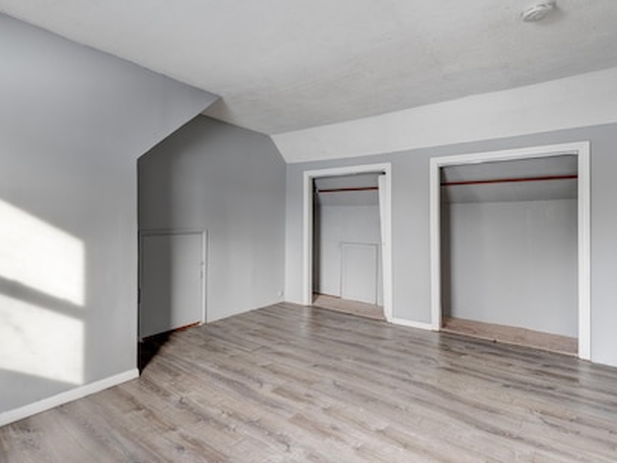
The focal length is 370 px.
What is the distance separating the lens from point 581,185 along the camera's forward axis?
3.60m

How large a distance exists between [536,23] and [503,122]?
4.86 ft

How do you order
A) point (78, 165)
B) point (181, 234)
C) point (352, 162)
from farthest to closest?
point (352, 162) > point (181, 234) > point (78, 165)

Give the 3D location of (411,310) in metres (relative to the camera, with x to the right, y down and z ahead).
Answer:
(1.10, 0.89, 4.45)

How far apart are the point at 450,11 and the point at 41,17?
7.86 ft

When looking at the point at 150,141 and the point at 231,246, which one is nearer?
the point at 150,141

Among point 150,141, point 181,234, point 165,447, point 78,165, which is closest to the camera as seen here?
point 165,447

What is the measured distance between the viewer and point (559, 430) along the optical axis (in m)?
2.44

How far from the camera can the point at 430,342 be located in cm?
392

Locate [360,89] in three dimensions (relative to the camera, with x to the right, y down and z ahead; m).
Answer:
(0.42, -1.28, 3.36)

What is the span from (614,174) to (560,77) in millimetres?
939

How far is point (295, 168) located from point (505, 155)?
248cm

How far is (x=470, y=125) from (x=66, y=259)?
12.4 ft

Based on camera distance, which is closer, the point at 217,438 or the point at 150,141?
the point at 217,438

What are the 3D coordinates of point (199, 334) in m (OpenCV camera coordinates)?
(-1.17, 1.09, 3.76)

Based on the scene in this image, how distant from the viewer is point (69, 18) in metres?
1.95

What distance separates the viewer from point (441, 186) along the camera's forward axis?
4630 mm

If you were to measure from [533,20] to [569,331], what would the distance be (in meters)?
3.35

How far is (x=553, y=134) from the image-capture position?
369 centimetres

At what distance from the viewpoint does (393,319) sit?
4543 mm

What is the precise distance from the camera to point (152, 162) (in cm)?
346

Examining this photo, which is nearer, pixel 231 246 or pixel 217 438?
pixel 217 438

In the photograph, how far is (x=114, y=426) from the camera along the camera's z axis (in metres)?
2.07
